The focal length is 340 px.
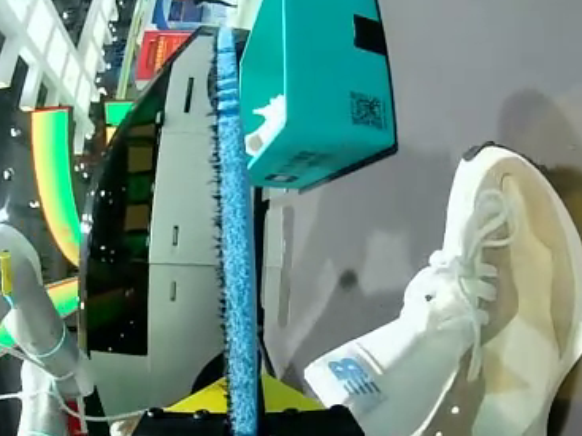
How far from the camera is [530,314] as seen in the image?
0.15 meters

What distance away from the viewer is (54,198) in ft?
17.41

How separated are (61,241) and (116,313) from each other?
4.25 meters

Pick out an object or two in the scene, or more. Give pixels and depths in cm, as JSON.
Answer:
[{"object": "tongue", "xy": [382, 376], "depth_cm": 14.3}]

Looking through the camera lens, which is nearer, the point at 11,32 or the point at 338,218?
the point at 338,218

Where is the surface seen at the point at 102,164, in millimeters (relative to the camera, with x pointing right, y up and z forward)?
(-1495, 473, 2384)

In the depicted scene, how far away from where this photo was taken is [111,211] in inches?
93.54

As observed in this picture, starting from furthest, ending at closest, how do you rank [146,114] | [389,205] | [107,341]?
1. [146,114]
2. [107,341]
3. [389,205]

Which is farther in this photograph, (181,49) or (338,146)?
(181,49)

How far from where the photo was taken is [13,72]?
4481 millimetres

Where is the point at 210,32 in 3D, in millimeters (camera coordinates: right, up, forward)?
(-689, 1759, 2746)

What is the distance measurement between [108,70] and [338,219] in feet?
25.27

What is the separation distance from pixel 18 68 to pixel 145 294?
617.4cm

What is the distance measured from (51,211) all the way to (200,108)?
15.476 ft

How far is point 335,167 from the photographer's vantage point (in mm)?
511

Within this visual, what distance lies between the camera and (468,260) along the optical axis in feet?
0.56

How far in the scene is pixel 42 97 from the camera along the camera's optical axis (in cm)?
558.7

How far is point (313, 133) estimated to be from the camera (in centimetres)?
37.2
